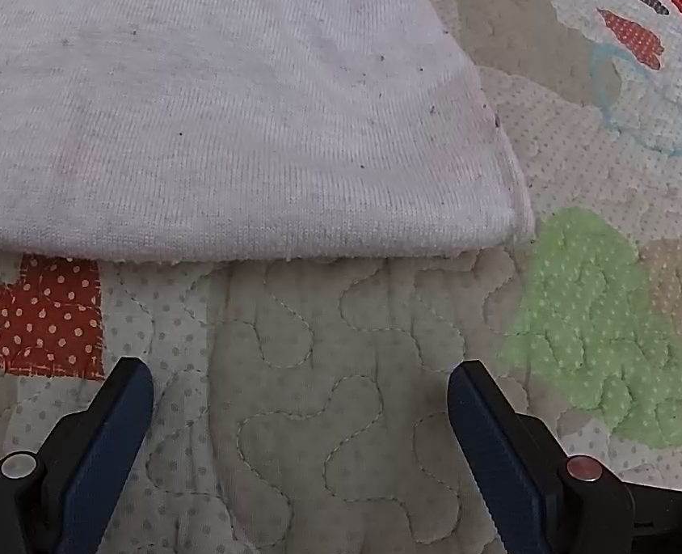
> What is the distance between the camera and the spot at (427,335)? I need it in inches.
It's roughly 5.5 in from the lens.
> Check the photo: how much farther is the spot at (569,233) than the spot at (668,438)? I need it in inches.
The gap is 1.6 in.
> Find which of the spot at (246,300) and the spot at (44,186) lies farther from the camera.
Farther: the spot at (246,300)
